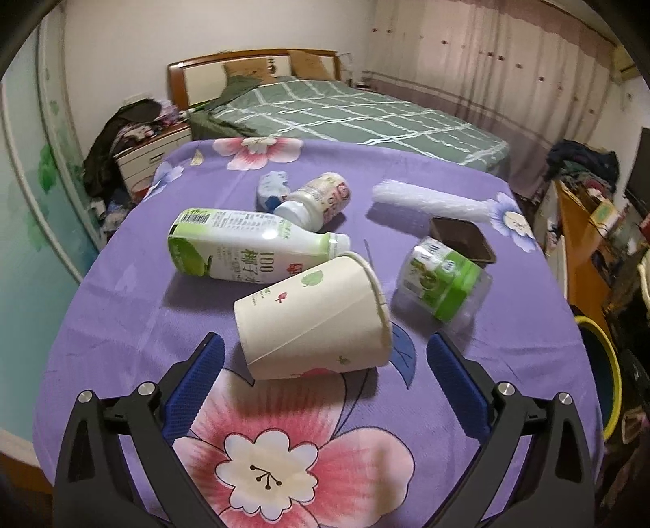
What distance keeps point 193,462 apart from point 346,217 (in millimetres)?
277

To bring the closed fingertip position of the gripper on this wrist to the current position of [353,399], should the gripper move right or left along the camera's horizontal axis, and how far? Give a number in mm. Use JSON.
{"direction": "right", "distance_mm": 21}

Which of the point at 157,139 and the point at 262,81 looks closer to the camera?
the point at 157,139

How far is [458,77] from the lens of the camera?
1.867m

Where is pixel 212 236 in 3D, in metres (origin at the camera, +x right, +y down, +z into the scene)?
(-0.082, -0.023, 0.174)

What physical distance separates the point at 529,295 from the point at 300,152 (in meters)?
0.391

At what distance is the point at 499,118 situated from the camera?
5.929 ft

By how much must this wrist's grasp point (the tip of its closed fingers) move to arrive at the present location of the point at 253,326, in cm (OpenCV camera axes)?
(-3.7, -0.3, 0.0)

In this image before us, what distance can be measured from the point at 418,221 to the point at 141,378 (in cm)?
32.9

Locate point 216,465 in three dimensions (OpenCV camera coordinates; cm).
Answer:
(-6.8, 12.6, 11.2)

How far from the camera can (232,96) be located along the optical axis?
142.0cm

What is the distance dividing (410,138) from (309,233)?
1.111 m

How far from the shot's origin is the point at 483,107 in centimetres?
187.9

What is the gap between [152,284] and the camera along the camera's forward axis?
20.3 centimetres

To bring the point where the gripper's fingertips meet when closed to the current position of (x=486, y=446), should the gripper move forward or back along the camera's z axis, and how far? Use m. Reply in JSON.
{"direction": "back", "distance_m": 0.090}

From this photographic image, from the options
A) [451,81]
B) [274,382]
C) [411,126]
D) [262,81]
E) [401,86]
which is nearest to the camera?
[274,382]

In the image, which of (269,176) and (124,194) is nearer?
(269,176)

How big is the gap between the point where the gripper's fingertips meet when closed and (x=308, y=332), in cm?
0.9

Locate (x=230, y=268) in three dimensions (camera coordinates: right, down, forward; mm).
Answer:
(-72, 1, 188)

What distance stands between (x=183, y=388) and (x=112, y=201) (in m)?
1.944

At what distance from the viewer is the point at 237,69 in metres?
1.516

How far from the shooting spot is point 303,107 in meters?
1.378

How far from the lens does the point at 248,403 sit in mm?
145

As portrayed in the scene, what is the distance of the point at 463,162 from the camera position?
0.863 m

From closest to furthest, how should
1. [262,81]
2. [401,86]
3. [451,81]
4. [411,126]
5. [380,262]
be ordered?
[380,262], [411,126], [262,81], [451,81], [401,86]

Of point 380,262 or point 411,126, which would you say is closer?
point 380,262

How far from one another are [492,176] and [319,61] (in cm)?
252.9
